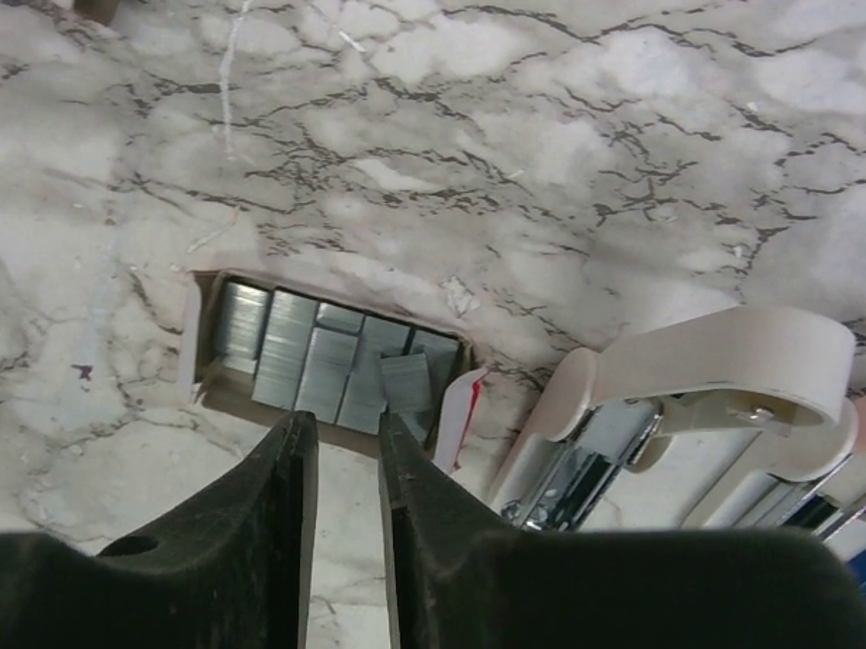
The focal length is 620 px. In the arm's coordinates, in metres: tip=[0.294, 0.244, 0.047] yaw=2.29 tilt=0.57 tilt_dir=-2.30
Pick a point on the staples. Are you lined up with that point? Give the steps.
Staples: pixel (330, 360)
Going straight down, the gripper lands at: (358, 383)
Error right in the picture ≈ -0.008 m
Error up in the picture ≈ 0.007 m
Picture right, in the arm's axes = (cos(yaw), sin(yaw)) = (cos(2.29), sin(2.29)) = (-0.659, 0.752)
Picture up, in the arm's axes = (-sin(yaw), cos(yaw)) = (-0.752, -0.659)
Move = error right × picture right + error up × picture up = -0.008 × (-0.659, 0.752) + 0.007 × (-0.752, -0.659) = (0.000, -0.011) m
Goal = tip + move = (0.294, 0.244) + (0.000, -0.011) = (0.294, 0.233) m
Length of the move = √(0.000² + (-0.011)²) = 0.011 m
Lined up (within 0.02 m)? 0.011 < 0.02, so yes
